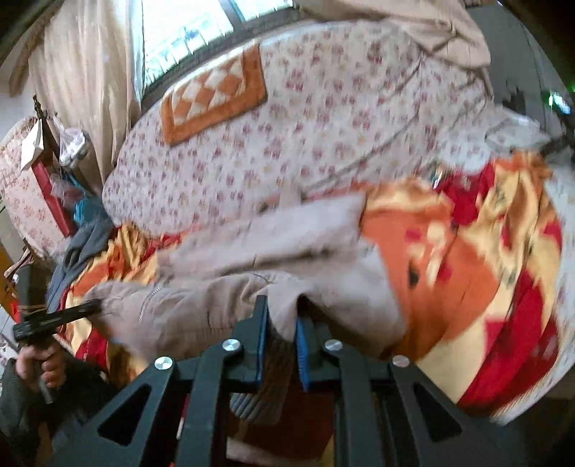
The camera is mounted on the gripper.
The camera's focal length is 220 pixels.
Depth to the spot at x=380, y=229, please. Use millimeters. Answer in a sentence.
The camera sees the spot at x=380, y=229 at a depth of 323 mm.

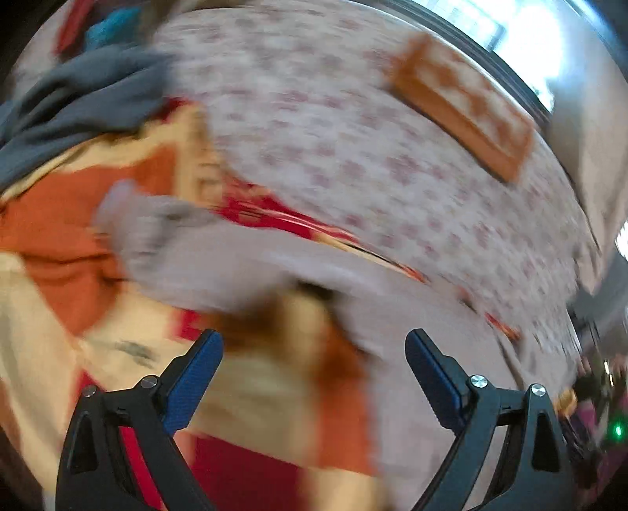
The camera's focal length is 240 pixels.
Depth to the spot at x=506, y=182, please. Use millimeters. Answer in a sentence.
The camera sees the spot at x=506, y=182 at a depth of 406 mm.

